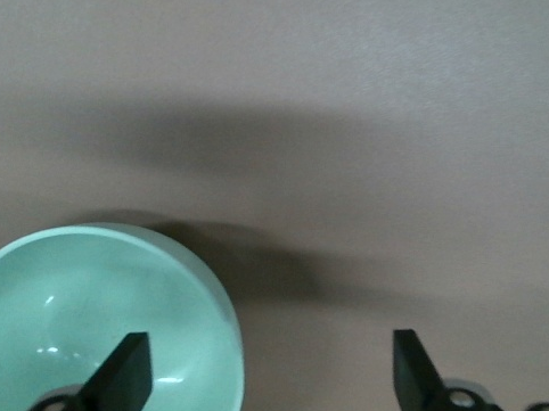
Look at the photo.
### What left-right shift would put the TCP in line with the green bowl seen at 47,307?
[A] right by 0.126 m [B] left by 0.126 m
B

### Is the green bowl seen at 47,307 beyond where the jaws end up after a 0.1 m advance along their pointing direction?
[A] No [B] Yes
A

